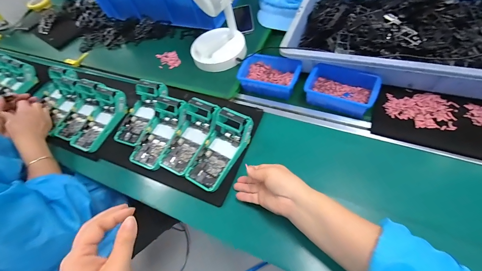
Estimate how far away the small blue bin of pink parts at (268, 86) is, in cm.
60.3
